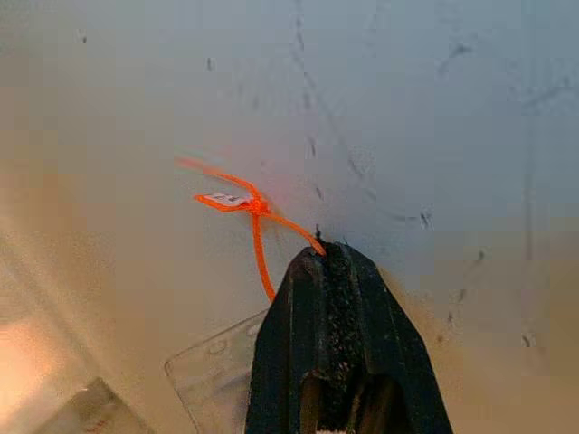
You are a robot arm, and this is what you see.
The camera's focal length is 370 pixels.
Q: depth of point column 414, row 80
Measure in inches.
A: around 3.2 in
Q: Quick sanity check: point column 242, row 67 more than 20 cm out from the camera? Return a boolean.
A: false
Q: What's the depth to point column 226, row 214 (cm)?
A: around 11.3 cm
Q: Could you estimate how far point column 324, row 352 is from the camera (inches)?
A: around 2.7 in
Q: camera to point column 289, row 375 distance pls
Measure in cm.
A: around 6.6 cm
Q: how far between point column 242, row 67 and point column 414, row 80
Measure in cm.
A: around 4.5 cm
